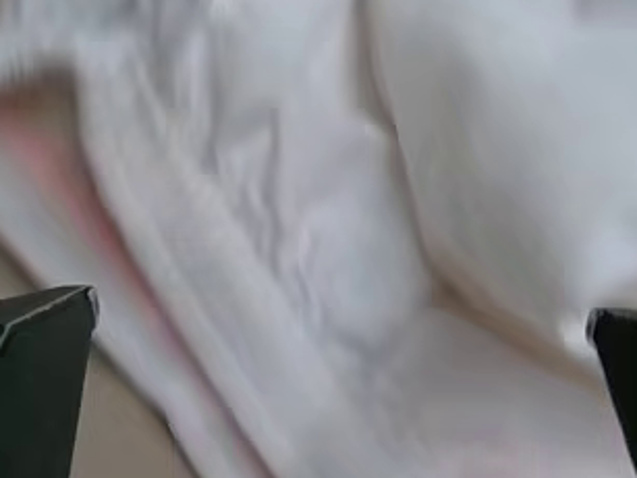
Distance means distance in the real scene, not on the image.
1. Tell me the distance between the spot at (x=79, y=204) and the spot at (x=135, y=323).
1.0 inches
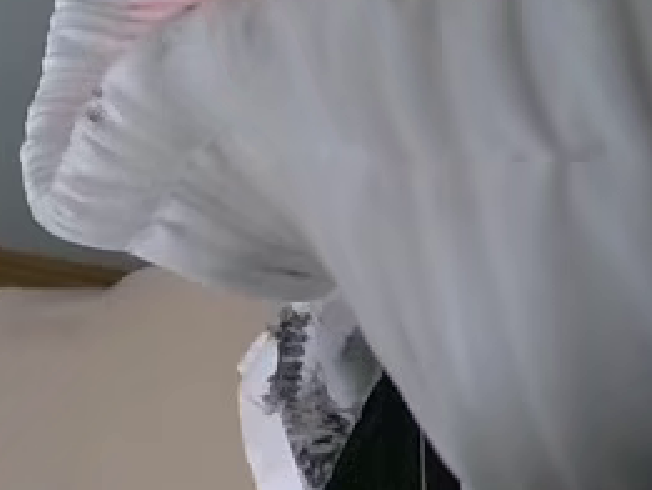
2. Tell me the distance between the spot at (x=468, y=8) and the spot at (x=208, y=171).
1.2 inches
